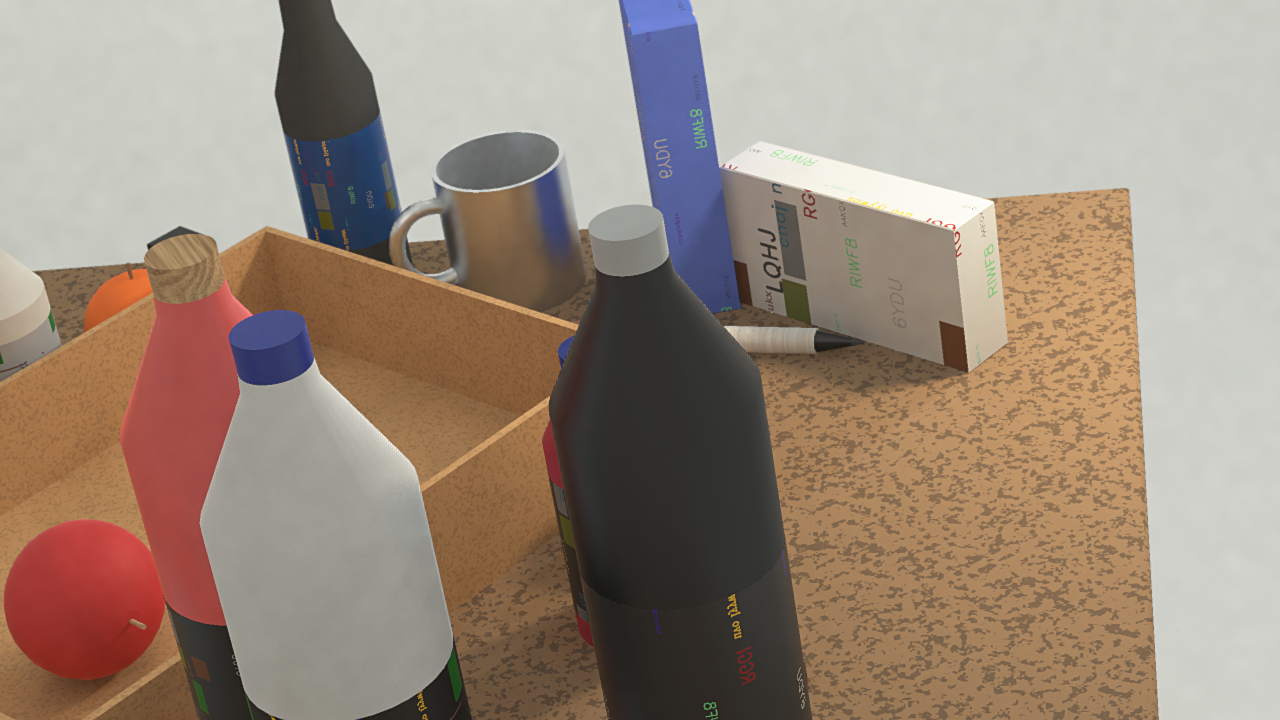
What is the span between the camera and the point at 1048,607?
4.581ft

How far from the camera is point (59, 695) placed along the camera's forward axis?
1452mm

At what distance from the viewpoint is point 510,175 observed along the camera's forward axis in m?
1.77

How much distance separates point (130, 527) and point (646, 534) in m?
0.51

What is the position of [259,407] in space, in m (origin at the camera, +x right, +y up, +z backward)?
(-0.146, -0.018, -1.100)

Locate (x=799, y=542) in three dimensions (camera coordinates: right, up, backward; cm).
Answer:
(8.2, -9.4, -147.7)

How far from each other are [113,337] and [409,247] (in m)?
0.25

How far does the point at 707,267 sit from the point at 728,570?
0.53 metres

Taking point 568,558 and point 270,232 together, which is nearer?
point 568,558

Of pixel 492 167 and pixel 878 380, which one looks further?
pixel 492 167

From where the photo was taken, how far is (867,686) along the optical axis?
4.474 feet

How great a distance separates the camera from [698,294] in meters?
1.69

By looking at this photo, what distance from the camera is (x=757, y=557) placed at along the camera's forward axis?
1.18 meters

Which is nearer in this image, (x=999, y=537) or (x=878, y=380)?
(x=999, y=537)

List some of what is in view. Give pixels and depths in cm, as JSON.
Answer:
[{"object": "box", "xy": [866, 254], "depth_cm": 160.7}]

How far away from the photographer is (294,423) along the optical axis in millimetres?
1099

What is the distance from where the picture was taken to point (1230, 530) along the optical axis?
103.71 inches

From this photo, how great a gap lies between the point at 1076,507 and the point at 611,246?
1.424 feet
